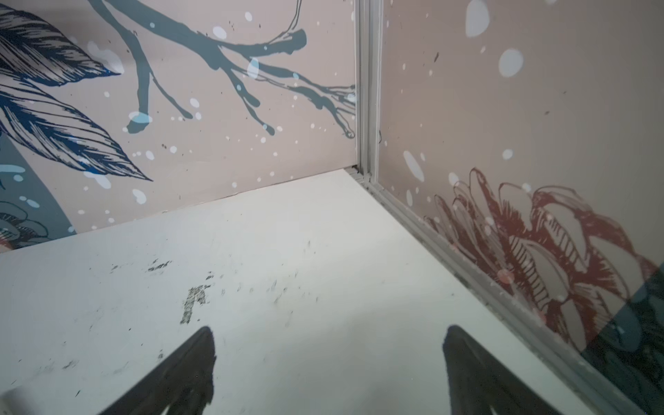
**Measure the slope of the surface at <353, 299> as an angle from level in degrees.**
About 0 degrees.

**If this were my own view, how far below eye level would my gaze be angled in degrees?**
About 34 degrees.

